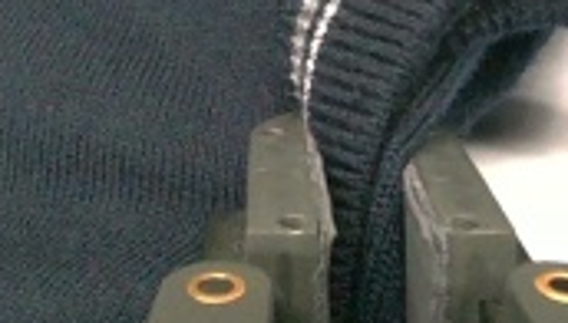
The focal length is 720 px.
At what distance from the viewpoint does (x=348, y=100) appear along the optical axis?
0.298 ft

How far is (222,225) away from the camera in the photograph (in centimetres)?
8.7

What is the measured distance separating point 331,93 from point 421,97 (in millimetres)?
11

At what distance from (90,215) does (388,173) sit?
0.042 meters

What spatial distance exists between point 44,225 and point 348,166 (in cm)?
4.4

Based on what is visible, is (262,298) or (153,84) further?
(153,84)

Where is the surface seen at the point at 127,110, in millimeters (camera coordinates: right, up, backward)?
(-24, 8, -110)

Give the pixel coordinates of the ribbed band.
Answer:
(391, 60)

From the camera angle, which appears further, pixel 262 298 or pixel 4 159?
pixel 4 159

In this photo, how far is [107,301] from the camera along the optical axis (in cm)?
9.6

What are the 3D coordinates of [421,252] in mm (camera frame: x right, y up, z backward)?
(15, -10, -78)

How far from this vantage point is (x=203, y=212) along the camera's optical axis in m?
0.099

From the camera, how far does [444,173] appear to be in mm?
84

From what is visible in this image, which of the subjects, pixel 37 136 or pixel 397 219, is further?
pixel 37 136

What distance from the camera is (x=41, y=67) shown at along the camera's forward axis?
0.393 ft

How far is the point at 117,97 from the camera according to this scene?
11.2 cm

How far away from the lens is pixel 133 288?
0.096m
